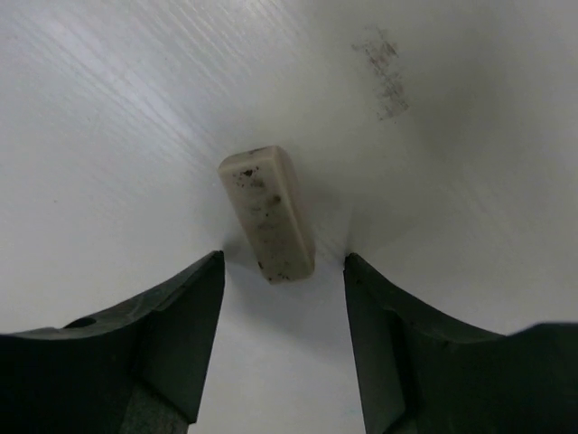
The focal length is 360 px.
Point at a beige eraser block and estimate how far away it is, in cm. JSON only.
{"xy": [259, 180], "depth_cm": 12.1}
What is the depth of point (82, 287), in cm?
17.1
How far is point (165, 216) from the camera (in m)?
0.144
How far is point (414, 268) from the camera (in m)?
0.148
